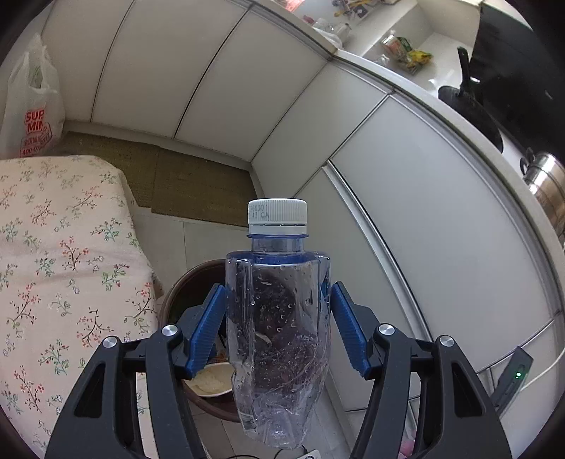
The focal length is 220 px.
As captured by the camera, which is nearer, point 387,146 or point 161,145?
point 387,146

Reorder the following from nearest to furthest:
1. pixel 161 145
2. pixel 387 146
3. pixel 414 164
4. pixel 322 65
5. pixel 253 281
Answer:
pixel 253 281 → pixel 414 164 → pixel 387 146 → pixel 322 65 → pixel 161 145

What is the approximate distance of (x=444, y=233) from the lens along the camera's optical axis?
1.243ft

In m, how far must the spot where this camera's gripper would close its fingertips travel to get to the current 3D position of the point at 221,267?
0.238

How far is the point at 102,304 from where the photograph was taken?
0.210m

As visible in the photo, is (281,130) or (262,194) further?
(262,194)

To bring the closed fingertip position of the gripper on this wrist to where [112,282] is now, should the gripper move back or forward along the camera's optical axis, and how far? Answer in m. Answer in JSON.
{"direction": "forward", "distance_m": 0.108}

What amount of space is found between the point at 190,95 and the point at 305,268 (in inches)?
34.58

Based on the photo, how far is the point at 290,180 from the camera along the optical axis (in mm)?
813

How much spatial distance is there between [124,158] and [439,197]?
41.70 inches

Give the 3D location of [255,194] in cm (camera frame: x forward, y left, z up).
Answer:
(105.8, 11.5, 19.1)

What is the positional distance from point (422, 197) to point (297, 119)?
2.003ft

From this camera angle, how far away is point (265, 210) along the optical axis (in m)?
0.108

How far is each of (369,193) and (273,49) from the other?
0.657m

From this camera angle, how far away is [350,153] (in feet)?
1.990

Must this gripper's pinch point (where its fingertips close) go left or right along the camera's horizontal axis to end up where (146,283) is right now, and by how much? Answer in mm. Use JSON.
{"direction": "left", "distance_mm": 198}

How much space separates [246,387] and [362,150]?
63.6 cm

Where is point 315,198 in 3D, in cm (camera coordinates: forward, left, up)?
(70.1, -12.2, 11.6)

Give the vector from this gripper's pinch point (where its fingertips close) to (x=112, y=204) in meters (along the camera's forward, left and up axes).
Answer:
(0.172, 0.295, 0.086)

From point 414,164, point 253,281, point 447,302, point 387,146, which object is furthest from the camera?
point 387,146

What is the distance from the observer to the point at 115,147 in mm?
679

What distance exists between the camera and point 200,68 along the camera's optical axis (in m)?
0.596

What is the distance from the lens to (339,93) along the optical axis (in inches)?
25.60

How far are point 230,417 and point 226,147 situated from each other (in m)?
1.007

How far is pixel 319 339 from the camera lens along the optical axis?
10.4cm

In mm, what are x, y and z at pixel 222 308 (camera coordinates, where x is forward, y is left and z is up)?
(108, 30, -39)

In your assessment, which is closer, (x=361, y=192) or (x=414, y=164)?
(x=414, y=164)
